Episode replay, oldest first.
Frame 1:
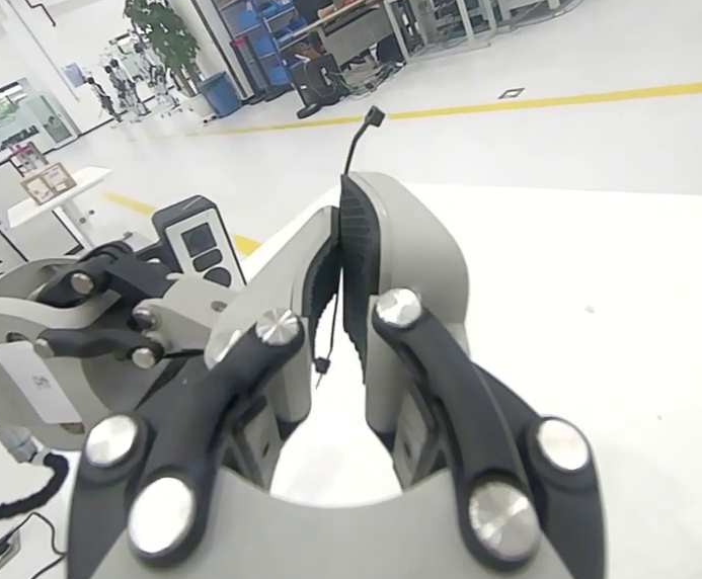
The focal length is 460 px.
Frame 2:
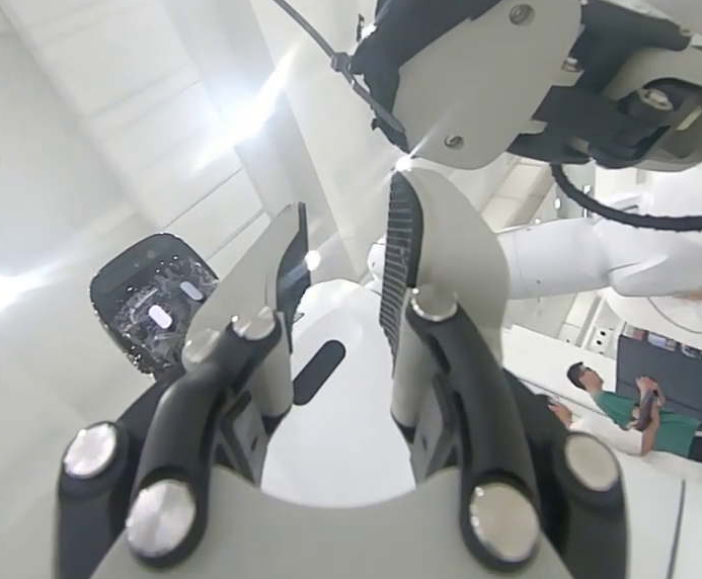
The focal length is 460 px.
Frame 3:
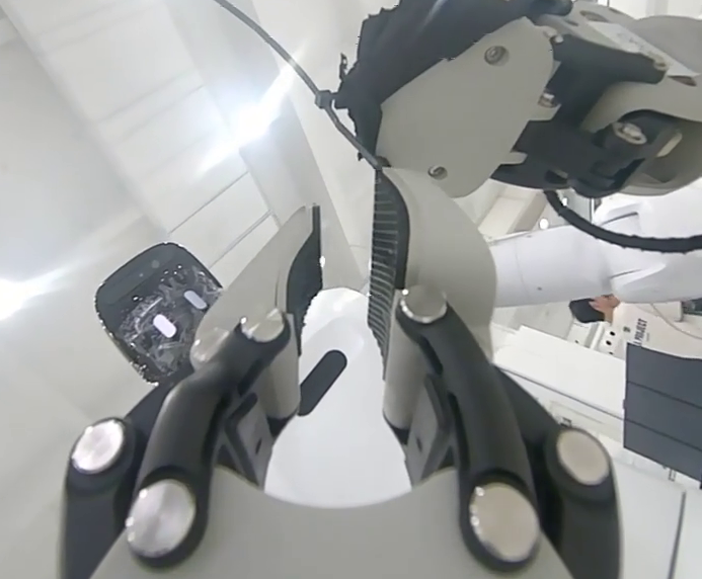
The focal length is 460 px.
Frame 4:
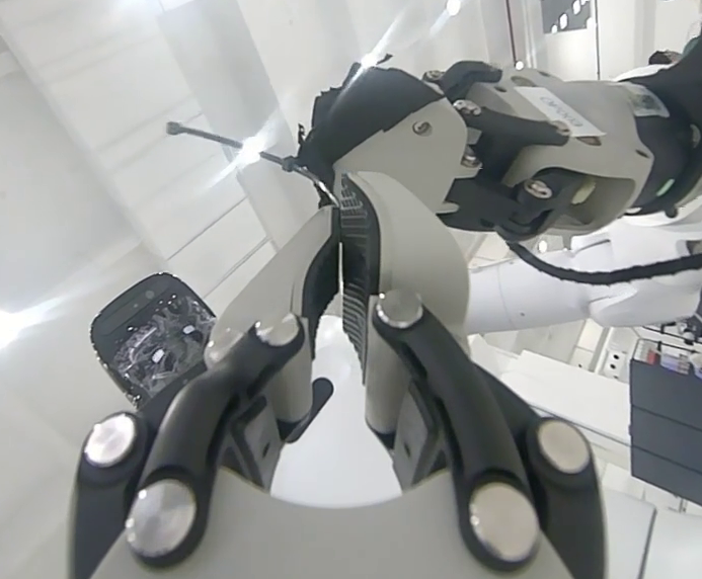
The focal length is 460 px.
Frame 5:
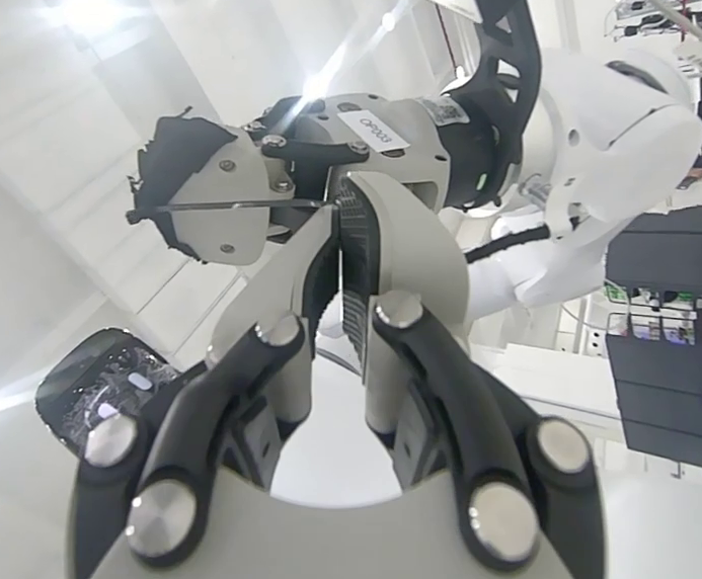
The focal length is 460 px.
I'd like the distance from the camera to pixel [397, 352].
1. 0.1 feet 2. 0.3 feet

2

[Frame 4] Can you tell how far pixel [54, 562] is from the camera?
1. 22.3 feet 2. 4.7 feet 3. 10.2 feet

3

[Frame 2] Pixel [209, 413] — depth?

0.3 feet

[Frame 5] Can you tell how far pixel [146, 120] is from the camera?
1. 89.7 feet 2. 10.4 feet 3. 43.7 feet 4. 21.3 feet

2

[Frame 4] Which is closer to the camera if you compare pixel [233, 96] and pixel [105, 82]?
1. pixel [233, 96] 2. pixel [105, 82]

2

